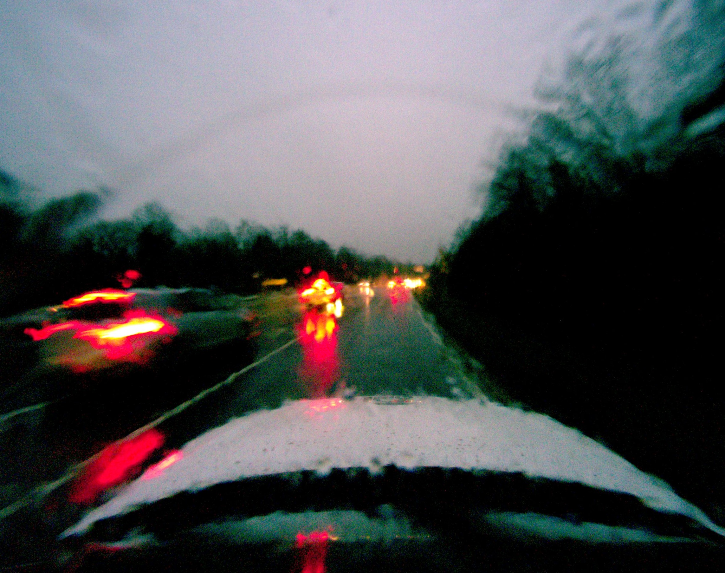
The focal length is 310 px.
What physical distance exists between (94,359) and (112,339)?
29 cm

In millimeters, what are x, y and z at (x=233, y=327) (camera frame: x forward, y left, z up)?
(7093, 2850, -889)

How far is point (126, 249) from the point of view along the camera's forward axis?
168 feet

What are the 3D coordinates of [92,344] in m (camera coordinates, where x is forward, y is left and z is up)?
(4.37, 3.56, -0.75)

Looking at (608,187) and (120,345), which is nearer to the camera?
(120,345)

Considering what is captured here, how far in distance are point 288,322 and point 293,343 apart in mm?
26857

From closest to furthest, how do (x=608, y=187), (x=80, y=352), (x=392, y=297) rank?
1. (x=80, y=352)
2. (x=608, y=187)
3. (x=392, y=297)

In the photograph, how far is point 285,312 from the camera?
33.7 metres

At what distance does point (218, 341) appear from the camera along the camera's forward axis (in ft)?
21.5

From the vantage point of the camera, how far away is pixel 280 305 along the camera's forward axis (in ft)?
111

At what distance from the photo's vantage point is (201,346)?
5.99 metres

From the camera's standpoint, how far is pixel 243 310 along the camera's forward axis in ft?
25.1

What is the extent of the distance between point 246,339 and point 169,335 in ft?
8.80

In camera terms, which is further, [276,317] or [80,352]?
[276,317]

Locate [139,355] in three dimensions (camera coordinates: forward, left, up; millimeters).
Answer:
(4561, 3103, -945)

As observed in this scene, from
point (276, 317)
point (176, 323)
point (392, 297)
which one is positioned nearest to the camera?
point (176, 323)

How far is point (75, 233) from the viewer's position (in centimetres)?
4589

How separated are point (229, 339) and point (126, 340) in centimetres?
242

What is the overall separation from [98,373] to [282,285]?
29.7 meters

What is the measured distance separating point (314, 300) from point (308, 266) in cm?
4342

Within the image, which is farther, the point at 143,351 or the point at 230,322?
the point at 230,322

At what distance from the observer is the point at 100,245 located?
54686 mm

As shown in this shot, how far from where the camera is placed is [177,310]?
535cm
